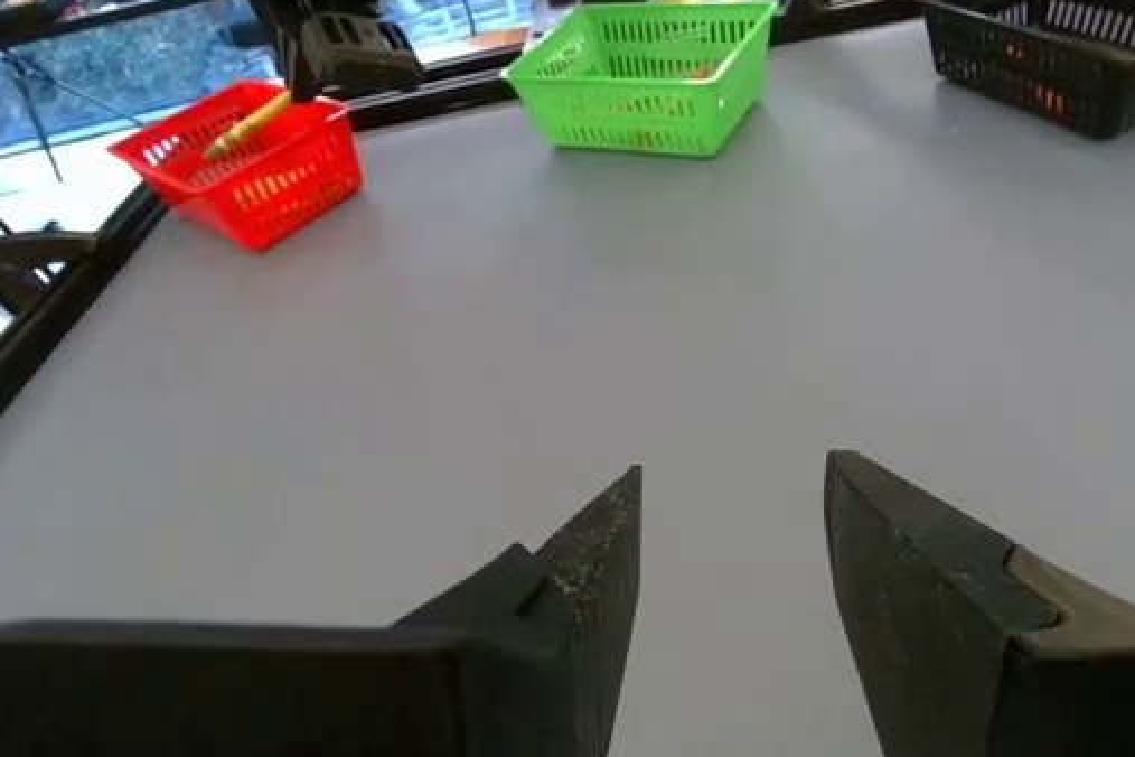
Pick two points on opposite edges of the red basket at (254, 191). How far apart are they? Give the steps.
Real size: about 12.7 cm
Edge pixels: (173, 205), (347, 118)
Size in the image = sqrt((347 - 173)^2 + (205 - 118)^2) = 195 px
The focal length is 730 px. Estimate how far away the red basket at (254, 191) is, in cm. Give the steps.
Distance = focal length * real size / size in the image = 730 * 12.7 / 195 = 47.5 cm
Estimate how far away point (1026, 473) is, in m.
0.25
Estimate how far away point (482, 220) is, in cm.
44.6
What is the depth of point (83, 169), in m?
2.92
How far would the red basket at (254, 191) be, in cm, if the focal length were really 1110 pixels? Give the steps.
Distance = focal length * real size / size in the image = 1110 * 12.7 / 195 = 72.3 cm
